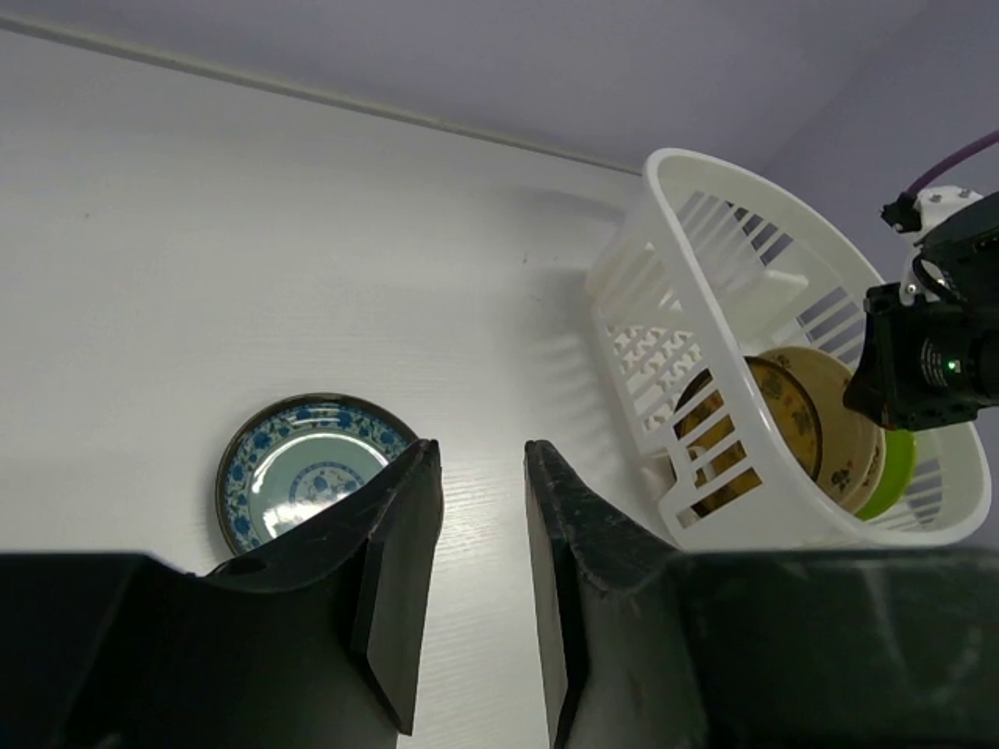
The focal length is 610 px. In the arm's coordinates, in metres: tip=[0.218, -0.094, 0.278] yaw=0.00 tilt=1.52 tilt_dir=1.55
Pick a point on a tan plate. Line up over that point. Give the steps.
Tan plate: pixel (851, 436)
Going straight down, the gripper lands at: (282, 664)
Gap right in the picture ≈ 0.380 m
Gap up in the picture ≈ 0.177 m
Picture right, in the arm's axes = (cos(yaw), sin(yaw)) = (cos(0.00), sin(0.00)) = (1.000, 0.000)
Picture up, in the arm's axes = (-sin(yaw), cos(yaw)) = (0.000, 1.000)
Move = gap right * picture right + gap up * picture up = 0.380 * (1.000, 0.000) + 0.177 * (0.000, 1.000) = (0.380, 0.177) m
Target = tip + move = (0.218, -0.094) + (0.380, 0.177) = (0.598, 0.083) m
Distance to move = sqrt(0.380^2 + 0.177^2) = 0.419 m
Already lined up (within 0.02 m)? 0.419 >= 0.02, so no
